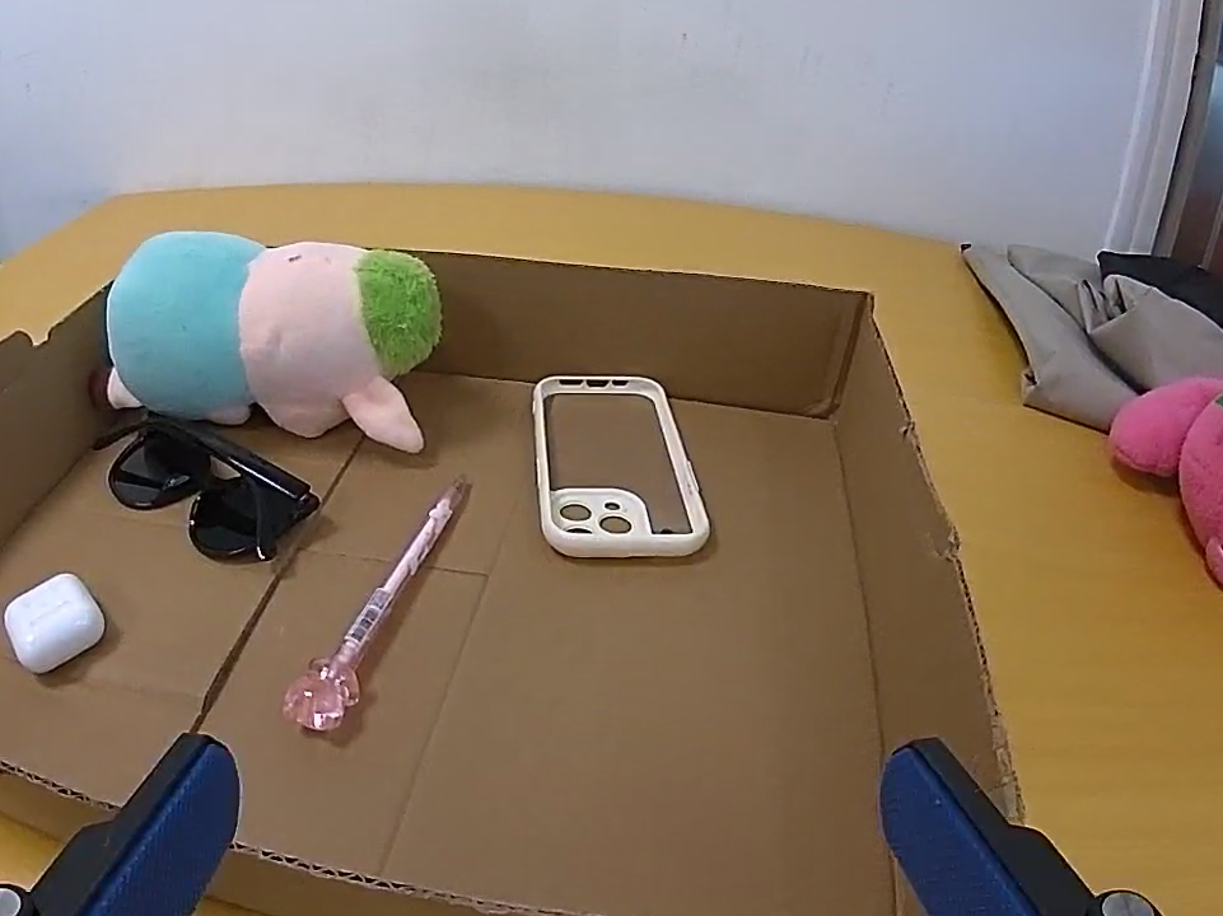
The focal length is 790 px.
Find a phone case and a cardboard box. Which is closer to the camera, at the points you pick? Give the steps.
Phone case: at (616, 482), depth ≈ 38.2 cm
Cardboard box: at (587, 770), depth ≈ 26.1 cm
Comparison: 26.1 < 38.2
Closer: cardboard box
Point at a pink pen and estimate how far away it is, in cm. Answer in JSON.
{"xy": [326, 690], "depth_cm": 27.2}
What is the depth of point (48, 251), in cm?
71.7
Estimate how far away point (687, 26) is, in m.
0.697
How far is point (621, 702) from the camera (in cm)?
28.4
